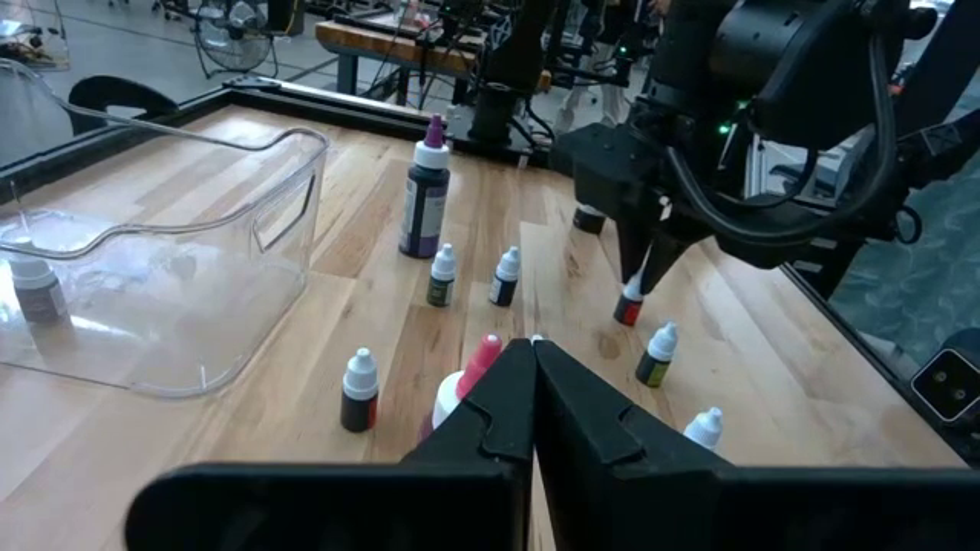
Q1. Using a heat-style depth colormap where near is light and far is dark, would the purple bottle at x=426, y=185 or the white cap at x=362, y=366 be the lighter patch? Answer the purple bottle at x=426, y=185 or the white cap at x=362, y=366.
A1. The white cap

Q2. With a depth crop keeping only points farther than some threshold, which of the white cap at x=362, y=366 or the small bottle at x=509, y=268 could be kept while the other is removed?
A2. The small bottle

